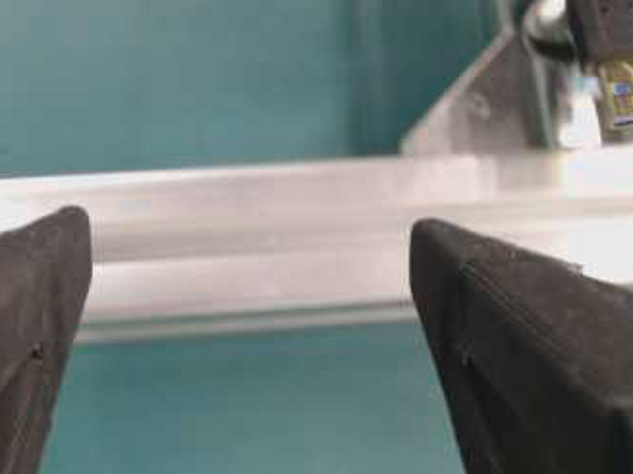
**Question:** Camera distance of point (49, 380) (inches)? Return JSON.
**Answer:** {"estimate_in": 5.6}

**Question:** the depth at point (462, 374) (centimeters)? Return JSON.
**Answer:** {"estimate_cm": 14.8}

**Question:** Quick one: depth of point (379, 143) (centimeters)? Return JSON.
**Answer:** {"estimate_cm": 28.2}

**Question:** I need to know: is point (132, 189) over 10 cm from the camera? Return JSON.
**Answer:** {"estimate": true}

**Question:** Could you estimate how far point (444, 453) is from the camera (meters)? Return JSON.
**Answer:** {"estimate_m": 0.267}

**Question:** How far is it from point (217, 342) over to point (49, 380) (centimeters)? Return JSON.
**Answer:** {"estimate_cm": 12.3}

